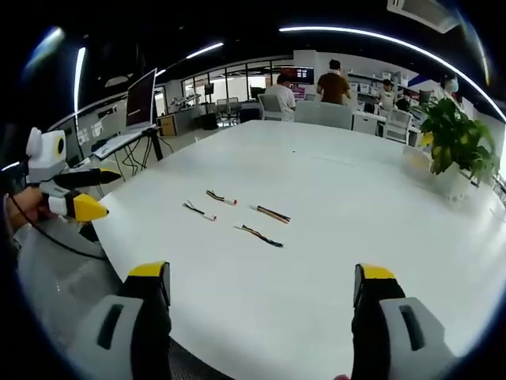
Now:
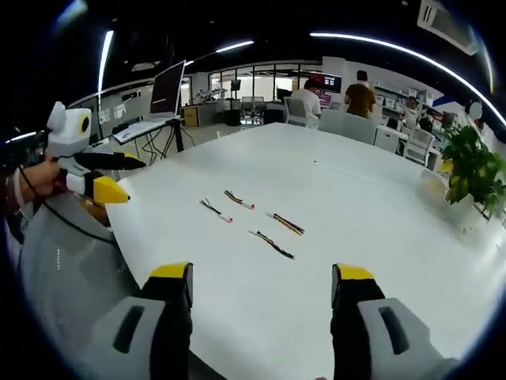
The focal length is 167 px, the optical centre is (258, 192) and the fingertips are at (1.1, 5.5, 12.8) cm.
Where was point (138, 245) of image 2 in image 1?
[127, 255]
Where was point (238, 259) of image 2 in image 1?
[226, 255]
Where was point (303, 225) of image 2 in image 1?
[288, 213]
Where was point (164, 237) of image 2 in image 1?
[151, 244]
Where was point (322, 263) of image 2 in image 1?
[313, 248]
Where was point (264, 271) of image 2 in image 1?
[253, 263]
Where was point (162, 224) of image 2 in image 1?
[148, 232]
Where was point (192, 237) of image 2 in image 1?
[178, 240]
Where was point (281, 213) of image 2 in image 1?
[264, 205]
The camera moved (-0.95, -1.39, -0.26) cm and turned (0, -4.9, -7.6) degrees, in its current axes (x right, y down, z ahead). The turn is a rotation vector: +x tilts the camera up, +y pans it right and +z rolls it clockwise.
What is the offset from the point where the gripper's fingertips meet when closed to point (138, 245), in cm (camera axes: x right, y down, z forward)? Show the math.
Match in image 1: (127, 255)
Lens distortion: too large to triangulate
Estimated depth ~ 24.5 cm
Right of the camera ~ -22.7 cm
Down from the camera ~ 9.9 cm
From the fingertips = (right, down, depth) - fingertips = (-22.7, 9.9, 24.5) - (1.1, 5.5, 12.8) = (-23.8, 4.4, 11.7) cm
Between the fingers? no
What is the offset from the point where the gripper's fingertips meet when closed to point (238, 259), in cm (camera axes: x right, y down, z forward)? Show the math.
Match in image 1: (226, 255)
Lens distortion: small
With the camera's turn undone = (226, 255) rotated by (0, 4.9, 7.6) degrees = (233, 250)
Parallax in y = 250 - 259 = -9 px, too small to triangulate
Estimated depth ~ 24.4 cm
Right of the camera ~ -3.1 cm
Down from the camera ~ 10.4 cm
From the fingertips = (right, down, depth) - fingertips = (-3.1, 10.4, 24.4) - (1.1, 5.5, 12.8) = (-4.2, 4.9, 11.6) cm
Between the fingers? no
